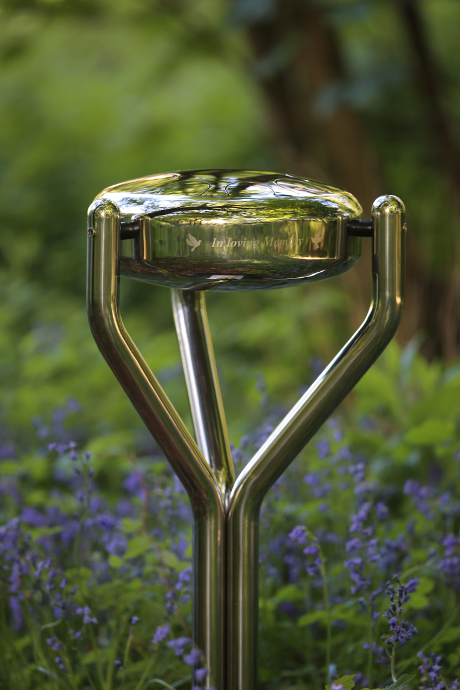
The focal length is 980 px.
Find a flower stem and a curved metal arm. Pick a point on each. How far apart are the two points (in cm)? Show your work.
Flower stem: at (327, 614), depth ≈ 128.9 cm
Curved metal arm: at (203, 383), depth ≈ 126.3 cm
Difference across the image ≈ 34.4 cm
Depth difference = 128.9 - 126.3 = 2.6 cm
Distance = sqrt(difference across the image^2 + depth difference^2) = sqrt(34.4^2 + 2.6^2) = 34.5 cm
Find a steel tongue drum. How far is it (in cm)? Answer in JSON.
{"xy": [233, 228], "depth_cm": 106.7}
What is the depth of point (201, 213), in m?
1.072
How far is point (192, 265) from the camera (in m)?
1.082
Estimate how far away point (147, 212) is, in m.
1.093
